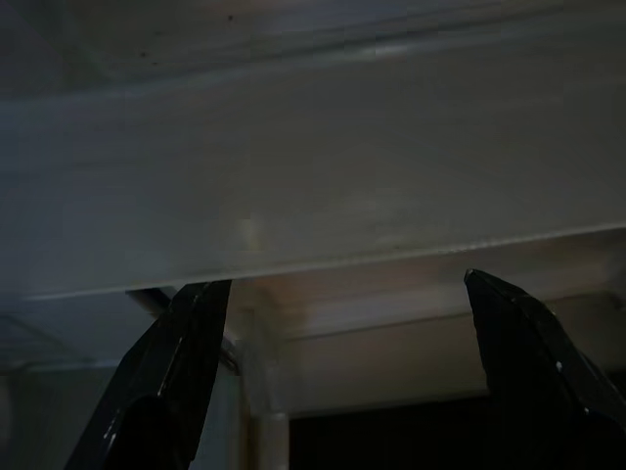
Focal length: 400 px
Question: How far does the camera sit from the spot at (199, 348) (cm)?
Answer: 7.8

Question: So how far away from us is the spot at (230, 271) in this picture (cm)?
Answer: 8.8

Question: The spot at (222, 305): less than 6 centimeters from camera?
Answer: no

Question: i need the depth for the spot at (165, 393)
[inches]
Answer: 2.5

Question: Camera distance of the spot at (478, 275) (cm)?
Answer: 9.5

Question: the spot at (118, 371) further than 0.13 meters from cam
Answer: no

